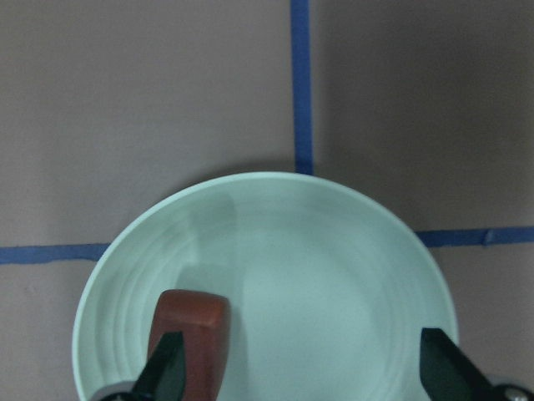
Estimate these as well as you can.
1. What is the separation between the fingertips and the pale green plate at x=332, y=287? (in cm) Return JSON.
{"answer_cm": 6.3}
